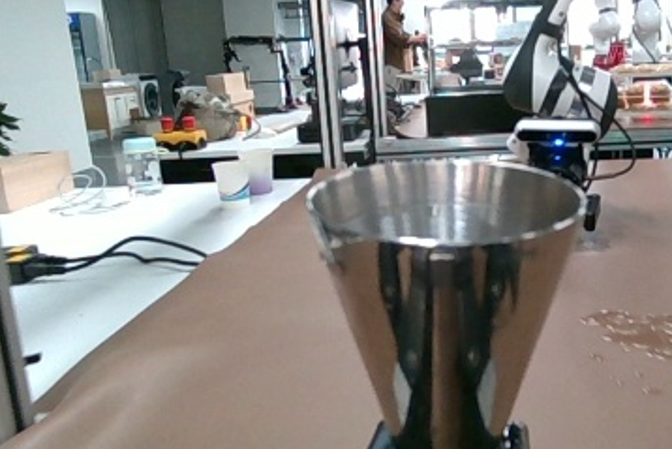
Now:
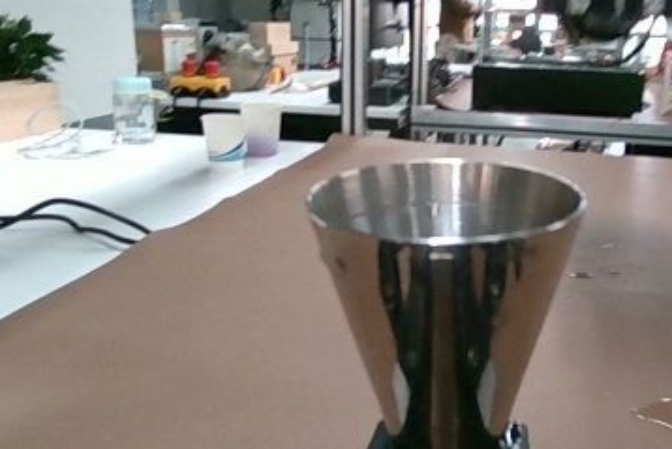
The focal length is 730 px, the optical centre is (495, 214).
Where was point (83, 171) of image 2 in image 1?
[114, 222]
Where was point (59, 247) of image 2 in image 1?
[137, 274]
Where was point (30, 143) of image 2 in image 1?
[59, 203]
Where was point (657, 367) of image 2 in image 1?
[601, 298]
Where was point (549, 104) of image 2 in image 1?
[496, 124]
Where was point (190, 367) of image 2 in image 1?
[286, 331]
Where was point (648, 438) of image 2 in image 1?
[597, 334]
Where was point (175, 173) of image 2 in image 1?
[194, 214]
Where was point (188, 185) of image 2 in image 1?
[211, 221]
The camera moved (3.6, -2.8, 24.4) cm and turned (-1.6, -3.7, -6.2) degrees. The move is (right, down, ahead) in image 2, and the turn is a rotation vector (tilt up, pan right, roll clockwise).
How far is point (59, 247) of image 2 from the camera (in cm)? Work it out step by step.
Same point in image 1: (137, 274)
Lens distortion: small
With the camera's turn undone = (137, 274) rotated by (1.6, 3.7, 6.2) degrees = (191, 217)
Parallax in x = 191 - 59 = 132 px
Pixels from centre = 191 - 495 = -304 px
Depth = (focal length * move right - pixels from centre * move ahead) / parallax = (730 * 3.6 - (-304) * 24.4) / 132 = (2628 - (-7417.6)) / 132 = 10045.6 / 132 = 76.1 cm
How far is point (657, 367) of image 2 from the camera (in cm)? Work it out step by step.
Same point in image 1: (601, 298)
Lens distortion: small
With the camera's turn undone = (601, 298) rotated by (1.6, 3.7, 6.2) degrees = (640, 292)
Parallax in y = 292 - 367 = -75 px
Pixels from centre = 292 - 214 = 78 px
Depth = (focal length * move down - pixels from centre * move ahead) / parallax = (730 * (-2.8) - 78 * 24.4) / (-75) = (-2044 - 1903.2) / (-75) = -3947.2 / (-75) = 52.6 cm
